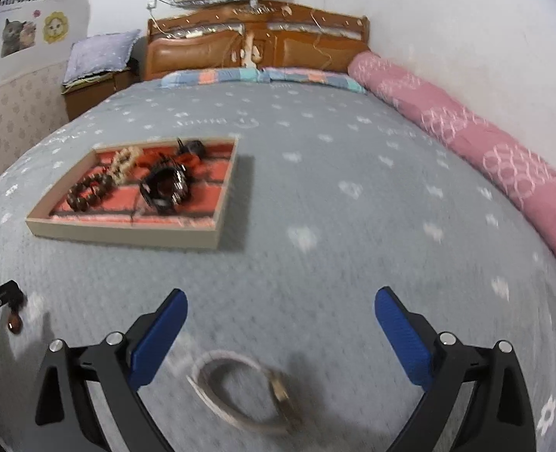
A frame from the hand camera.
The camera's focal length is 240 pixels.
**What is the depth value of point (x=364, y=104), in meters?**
~0.954 meters.

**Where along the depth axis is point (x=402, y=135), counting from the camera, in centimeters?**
~63.0 centimeters.

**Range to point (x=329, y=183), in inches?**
~14.5 inches.

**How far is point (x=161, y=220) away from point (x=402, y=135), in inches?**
~27.4 inches.

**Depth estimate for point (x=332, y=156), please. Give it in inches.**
~17.6 inches.

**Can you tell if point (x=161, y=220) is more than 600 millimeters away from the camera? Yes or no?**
No.

